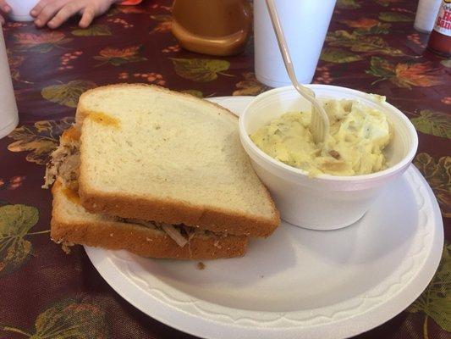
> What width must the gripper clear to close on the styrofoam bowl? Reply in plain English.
Probably around 99 millimetres.
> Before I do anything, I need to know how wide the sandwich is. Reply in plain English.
I'd say 138 millimetres.
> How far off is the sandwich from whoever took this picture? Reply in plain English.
Roughly 403 millimetres.
